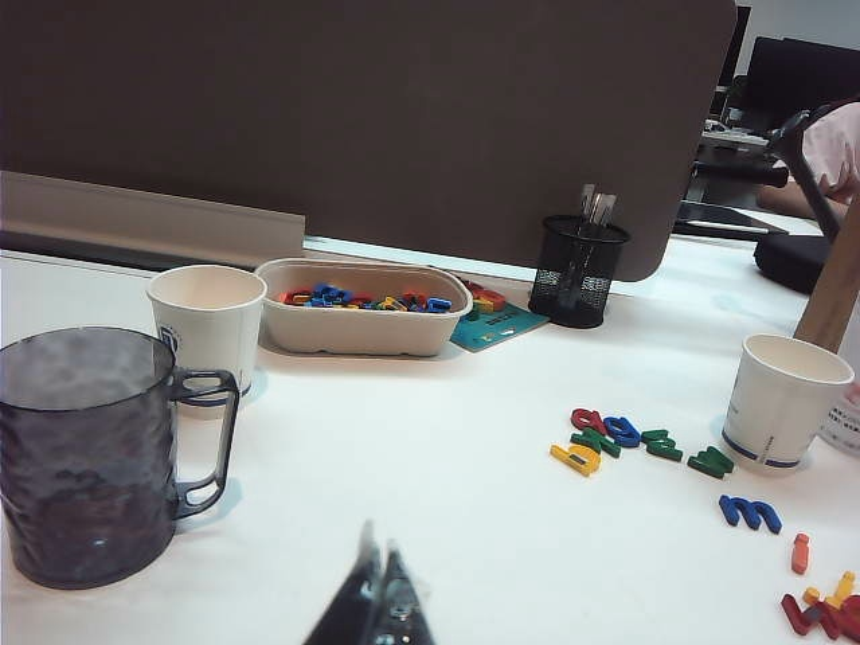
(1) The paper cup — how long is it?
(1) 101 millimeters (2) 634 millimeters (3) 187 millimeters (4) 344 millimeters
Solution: (1)
